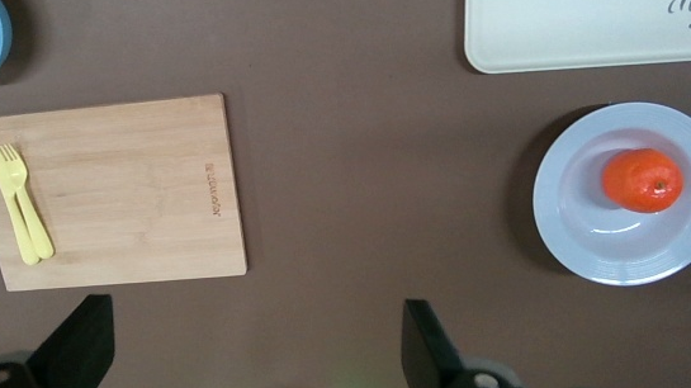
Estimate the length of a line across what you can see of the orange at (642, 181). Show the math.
Actual size ≈ 7.4 cm
Opposite edges: (642, 148), (642, 212)
Size in the image = 212 − 148 = 64 px
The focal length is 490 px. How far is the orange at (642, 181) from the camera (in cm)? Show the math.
Distance from the camera = focal length × actual size / size in the image = 490 × 7.4 / 64 = 56.7 cm
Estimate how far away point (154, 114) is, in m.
0.59
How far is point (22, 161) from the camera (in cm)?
61.4
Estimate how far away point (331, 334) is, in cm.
67.9
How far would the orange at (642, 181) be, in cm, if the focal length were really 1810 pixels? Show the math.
Distance from the camera = focal length × actual size / size in the image = 1810 × 7.4 / 64 = 209.3 cm
